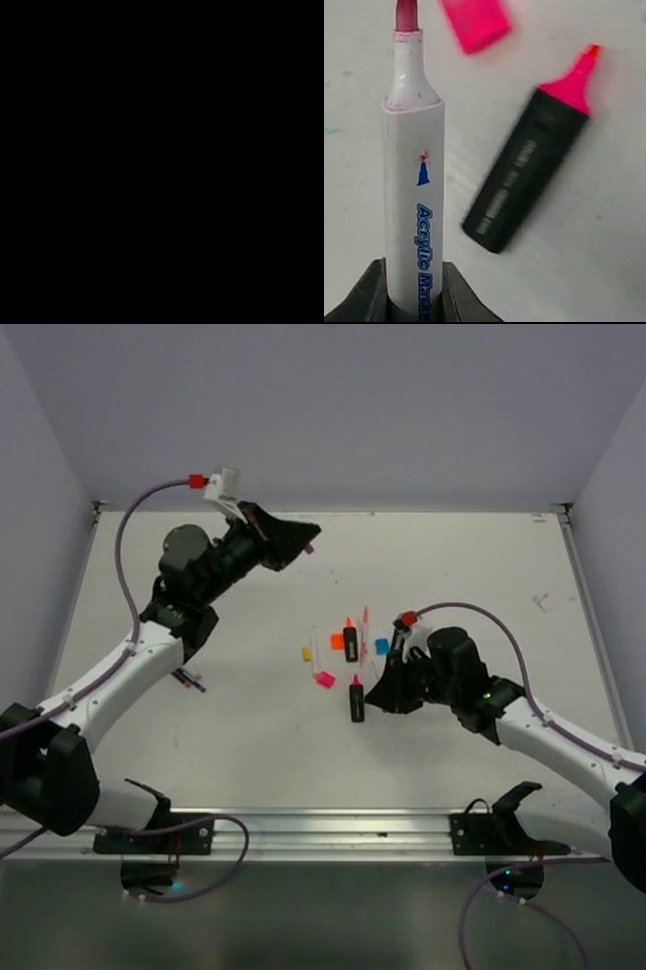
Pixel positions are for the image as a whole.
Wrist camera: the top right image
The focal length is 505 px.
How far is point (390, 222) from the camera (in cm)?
10.4
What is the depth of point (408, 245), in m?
0.105
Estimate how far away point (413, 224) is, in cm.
10.3
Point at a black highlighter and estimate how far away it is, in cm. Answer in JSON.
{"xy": [527, 174], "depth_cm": 21.6}
